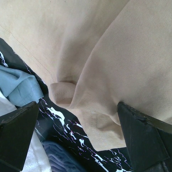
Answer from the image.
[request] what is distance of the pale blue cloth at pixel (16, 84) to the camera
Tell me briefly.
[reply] Maybe 22.2 cm.
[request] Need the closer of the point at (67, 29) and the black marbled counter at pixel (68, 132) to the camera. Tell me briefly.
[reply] The point at (67, 29), I think.
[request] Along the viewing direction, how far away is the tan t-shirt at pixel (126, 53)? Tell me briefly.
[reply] The tan t-shirt at pixel (126, 53) sits about 11.3 cm away.
